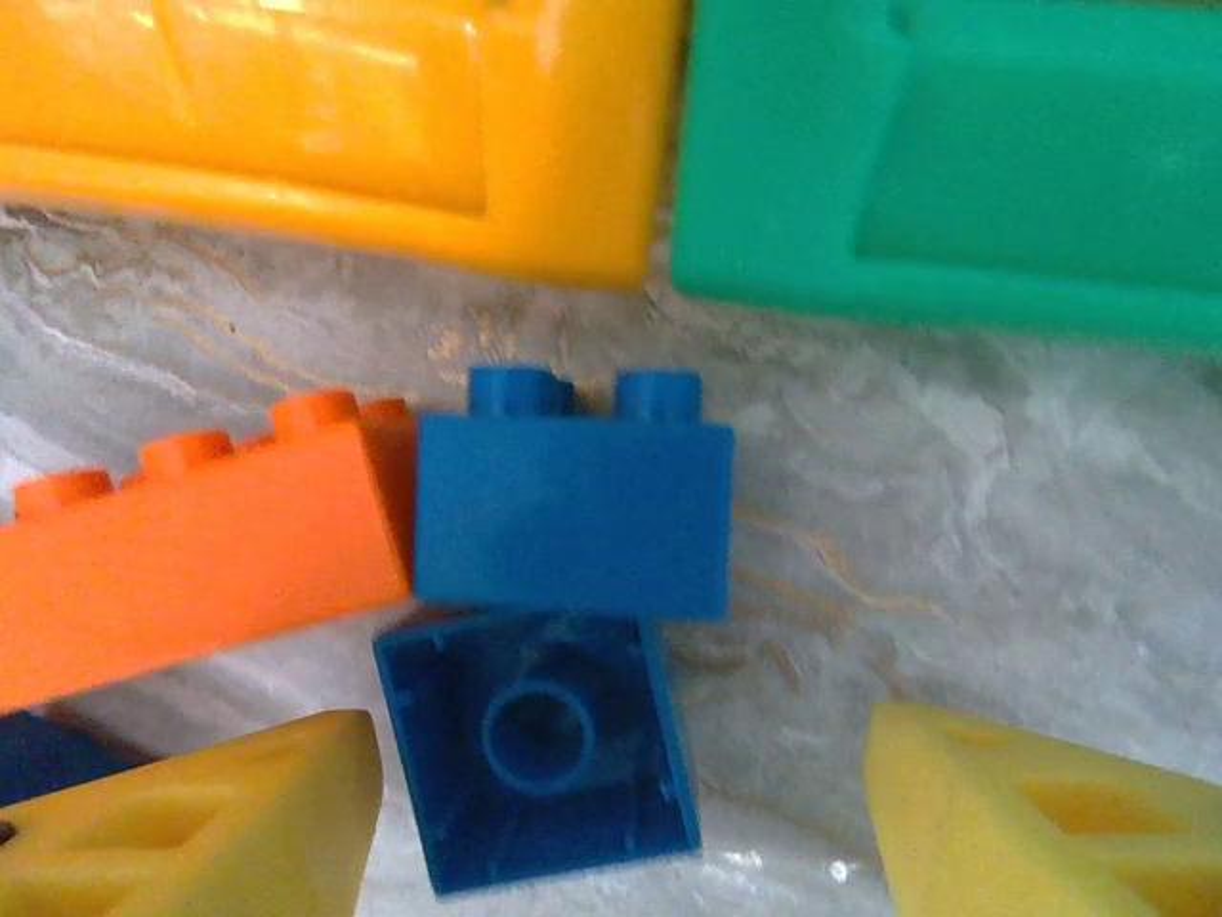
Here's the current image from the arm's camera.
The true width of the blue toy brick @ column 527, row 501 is 0.020 meters.
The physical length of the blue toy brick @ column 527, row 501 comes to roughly 0.031 meters.
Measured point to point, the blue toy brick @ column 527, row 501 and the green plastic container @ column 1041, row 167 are 0.052 meters apart.
